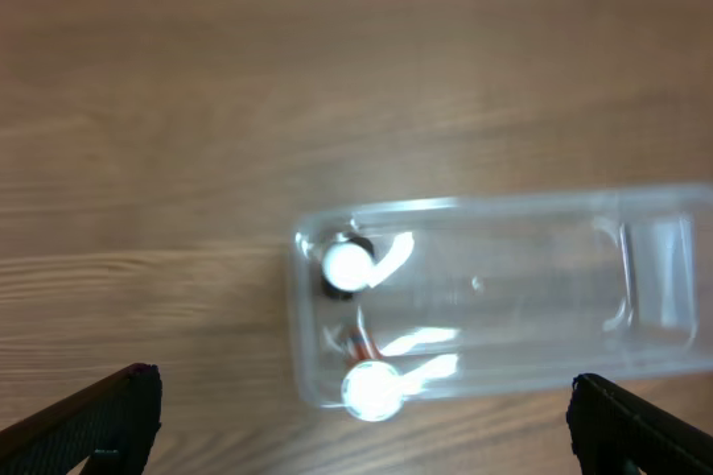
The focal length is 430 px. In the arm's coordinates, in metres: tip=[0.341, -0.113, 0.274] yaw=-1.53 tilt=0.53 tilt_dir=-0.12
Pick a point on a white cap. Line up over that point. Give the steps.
White cap: at (371, 387)
Spot straight below the gripper: (331, 299)
Gap right in the image: about 0.020 m
Gap up in the image: about -0.040 m
Image right, in the arm's axes = (cos(yaw), sin(yaw)) = (cos(-1.53), sin(-1.53)) = (0.041, -0.999)
Image up, in the arm's axes = (-sin(yaw), cos(yaw)) = (0.999, 0.041)
Move = gap right * image right + gap up * image up = 0.020 * (0.041, -0.999) + (-0.040) * (0.999, 0.041) = (-0.039, -0.022) m
Target = tip + move = (0.341, -0.113) + (-0.039, -0.022) = (0.302, -0.135) m
Length of the move = sqrt((-0.039)^2 + (-0.022)^2) = 0.045 m
Lined up already (within 0.02 m)? 0.045 >= 0.02, so no
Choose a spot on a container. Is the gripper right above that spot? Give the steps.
Container: at (534, 289)
Spot straight below the gripper: (331, 299)
Gap right in the image: about 0.187 m
Gap up in the image: about 0.008 m
Image right, in the arm's axes = (cos(yaw), sin(yaw)) = (cos(-1.53), sin(-1.53)) = (0.041, -0.999)
Image up, in the arm's axes = (-sin(yaw), cos(yaw)) = (0.999, 0.041)
Move = gap right * image right + gap up * image up = 0.187 * (0.041, -0.999) + 0.008 * (0.999, 0.041) = (0.016, -0.186) m
Target = tip + move = (0.341, -0.113) + (0.016, -0.186) = (0.357, -0.299) m
Length of the move = sqrt(0.016^2 + (-0.186)^2) = 0.187 m
Lined up (within 0.02 m)? 0.187 >= 0.02, so no
